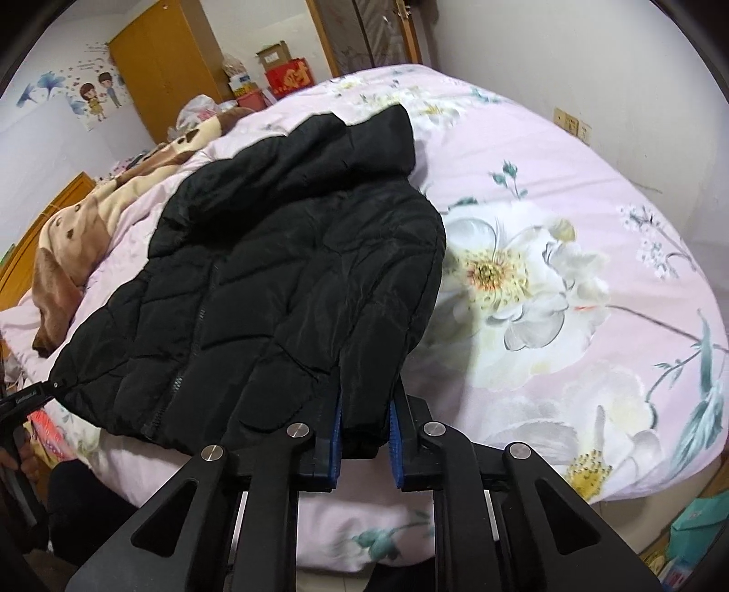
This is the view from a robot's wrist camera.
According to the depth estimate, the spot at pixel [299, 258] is 260 mm from the camera.
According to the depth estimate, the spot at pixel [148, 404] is 201 mm from the camera.
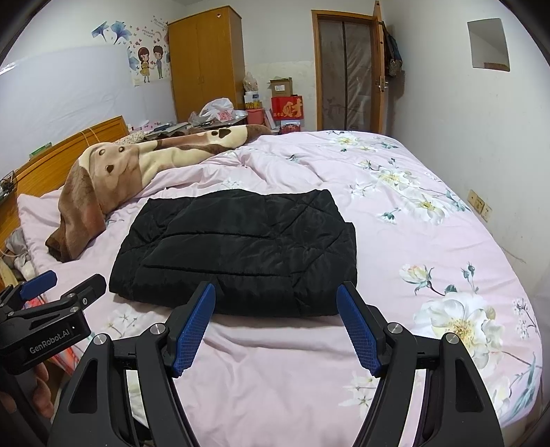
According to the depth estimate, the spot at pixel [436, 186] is 580 mm from the camera.
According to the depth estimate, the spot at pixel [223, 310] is 327 mm from the camera.
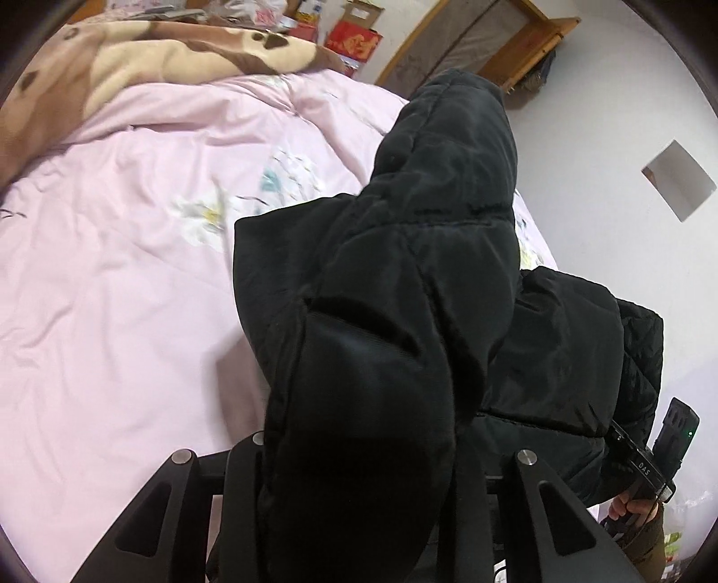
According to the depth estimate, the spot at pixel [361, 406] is 65 mm from the camera.
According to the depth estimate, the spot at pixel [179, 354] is 201 mm from the camera.
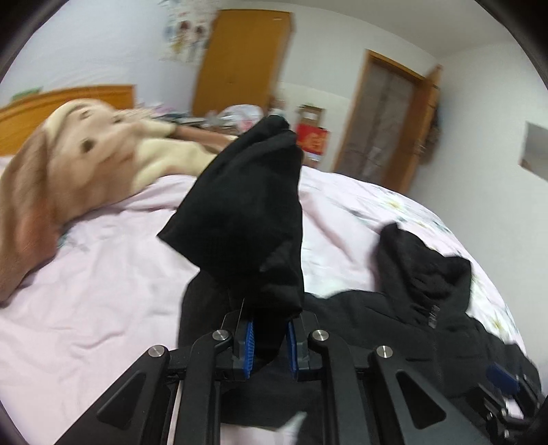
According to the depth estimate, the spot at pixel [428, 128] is 1470 mm from the camera.
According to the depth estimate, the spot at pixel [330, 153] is 2466 mm from the camera.
